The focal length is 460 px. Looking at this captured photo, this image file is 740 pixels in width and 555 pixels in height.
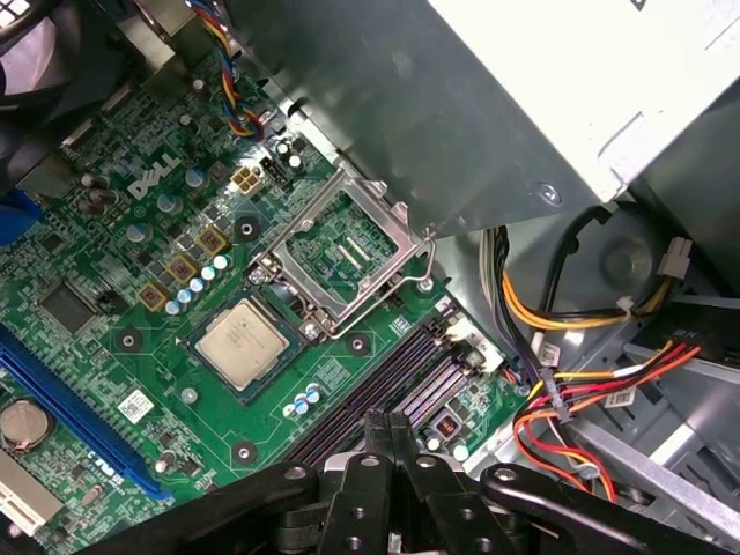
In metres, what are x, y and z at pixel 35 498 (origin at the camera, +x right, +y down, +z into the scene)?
(-0.148, 0.094, 0.201)

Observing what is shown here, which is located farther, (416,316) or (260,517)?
(416,316)

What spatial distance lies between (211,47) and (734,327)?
10.16 inches

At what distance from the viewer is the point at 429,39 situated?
0.279ft

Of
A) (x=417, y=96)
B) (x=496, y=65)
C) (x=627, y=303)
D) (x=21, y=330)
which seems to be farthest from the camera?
(x=21, y=330)

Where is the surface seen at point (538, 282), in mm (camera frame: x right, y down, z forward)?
(89, -2, 238)

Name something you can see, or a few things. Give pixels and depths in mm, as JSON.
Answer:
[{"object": "cpu", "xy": [244, 345], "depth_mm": 208}, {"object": "grey power supply box", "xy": [486, 105], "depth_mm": 87}, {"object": "green motherboard", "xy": [105, 219], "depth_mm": 206}]

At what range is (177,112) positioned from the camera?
20.7cm

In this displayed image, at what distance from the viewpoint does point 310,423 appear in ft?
0.722

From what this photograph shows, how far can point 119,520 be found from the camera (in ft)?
0.696

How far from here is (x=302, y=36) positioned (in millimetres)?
140

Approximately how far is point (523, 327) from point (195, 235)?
168 millimetres

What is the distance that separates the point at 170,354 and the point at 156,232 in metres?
0.056

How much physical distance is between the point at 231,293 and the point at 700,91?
182 mm

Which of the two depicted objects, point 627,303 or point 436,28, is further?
point 627,303

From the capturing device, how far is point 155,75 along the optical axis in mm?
178

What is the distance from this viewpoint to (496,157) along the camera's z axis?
0.326 feet

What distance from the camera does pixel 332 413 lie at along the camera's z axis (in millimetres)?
215
